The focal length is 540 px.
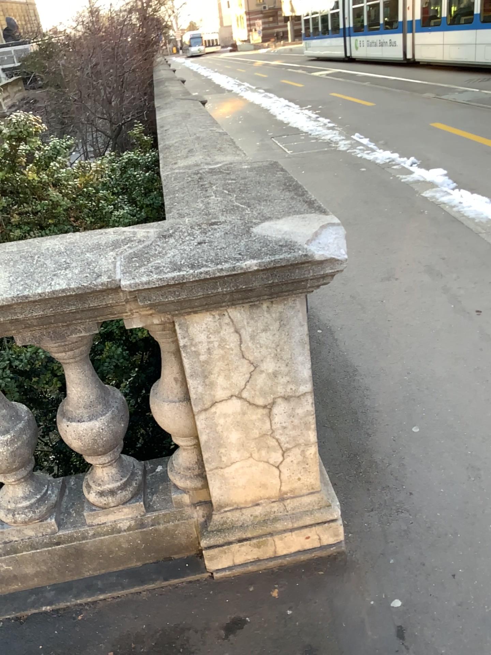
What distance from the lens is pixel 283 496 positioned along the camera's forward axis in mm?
1678

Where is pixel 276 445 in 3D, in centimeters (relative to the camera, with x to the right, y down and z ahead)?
(9, 37, 159)

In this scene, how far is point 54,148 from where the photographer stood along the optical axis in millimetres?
3023

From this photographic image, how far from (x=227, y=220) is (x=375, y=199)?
12.7 feet

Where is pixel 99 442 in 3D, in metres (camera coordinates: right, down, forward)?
(-0.41, 0.34, 1.52)

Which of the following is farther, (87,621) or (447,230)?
(447,230)

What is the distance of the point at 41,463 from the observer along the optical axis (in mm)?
2719

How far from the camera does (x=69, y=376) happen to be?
1.48 metres

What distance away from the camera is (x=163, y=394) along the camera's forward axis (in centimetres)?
158

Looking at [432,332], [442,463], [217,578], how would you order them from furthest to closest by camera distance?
[432,332] → [442,463] → [217,578]

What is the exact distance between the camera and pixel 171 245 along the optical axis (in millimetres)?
1273

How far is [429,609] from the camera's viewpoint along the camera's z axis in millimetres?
1540

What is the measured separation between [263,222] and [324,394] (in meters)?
1.32

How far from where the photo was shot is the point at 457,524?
177 cm

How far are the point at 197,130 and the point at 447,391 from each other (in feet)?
5.97

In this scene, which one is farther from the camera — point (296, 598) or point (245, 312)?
point (296, 598)

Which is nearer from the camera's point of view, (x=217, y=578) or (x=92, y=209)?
(x=217, y=578)

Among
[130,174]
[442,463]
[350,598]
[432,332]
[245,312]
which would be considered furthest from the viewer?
[130,174]

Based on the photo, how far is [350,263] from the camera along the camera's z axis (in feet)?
12.3

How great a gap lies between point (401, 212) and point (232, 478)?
11.6 feet

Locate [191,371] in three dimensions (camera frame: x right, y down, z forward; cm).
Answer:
(-14, 14, 146)

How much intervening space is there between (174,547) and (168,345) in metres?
0.72

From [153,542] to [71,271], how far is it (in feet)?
3.20
